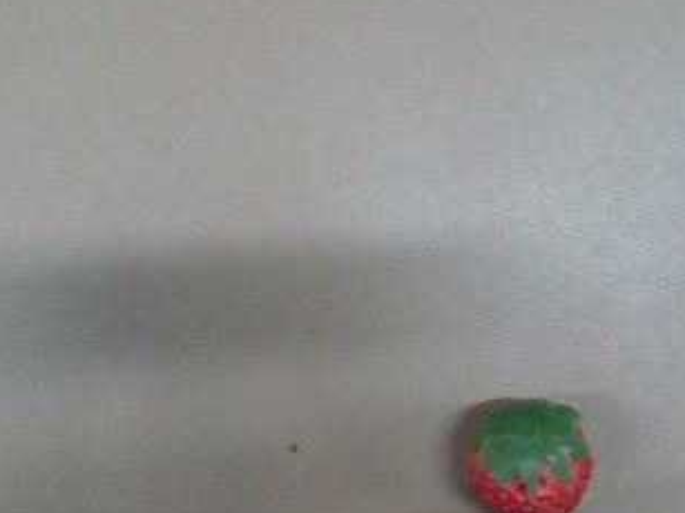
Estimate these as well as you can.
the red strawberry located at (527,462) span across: 3 cm
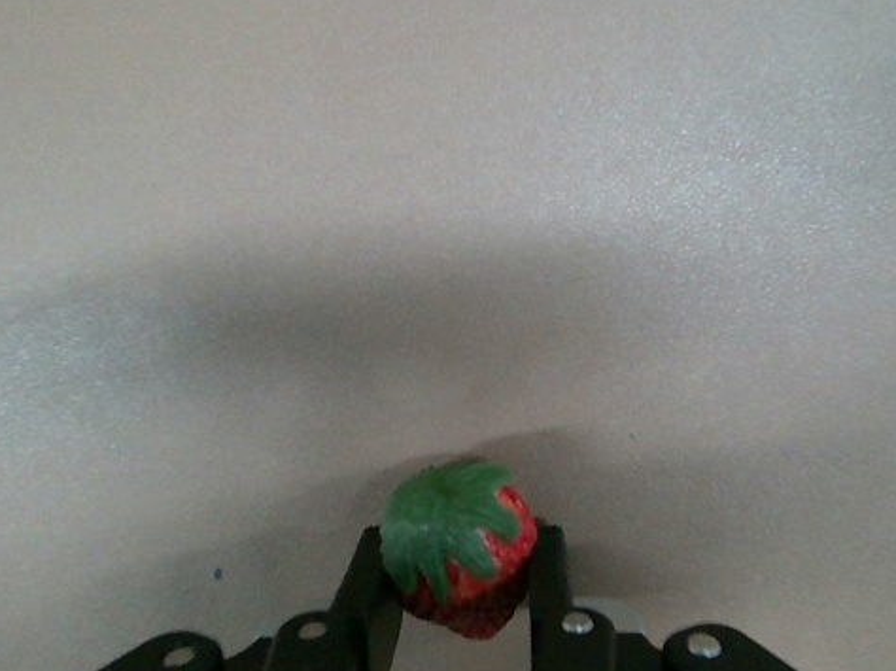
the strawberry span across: 3 cm
